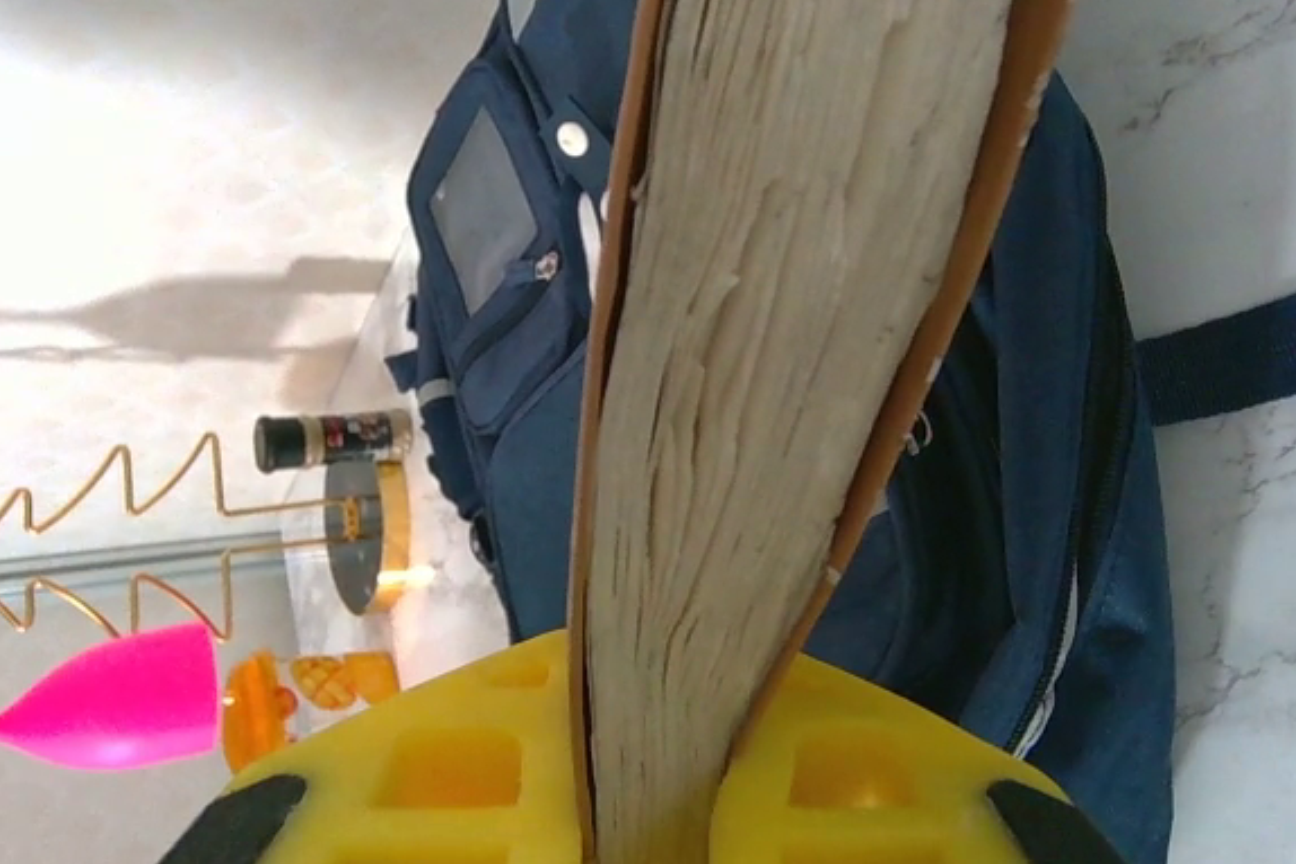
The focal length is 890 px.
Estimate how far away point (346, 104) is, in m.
0.56
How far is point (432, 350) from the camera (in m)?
0.51
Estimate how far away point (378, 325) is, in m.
0.73
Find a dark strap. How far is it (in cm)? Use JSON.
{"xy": [1294, 346], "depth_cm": 21.2}
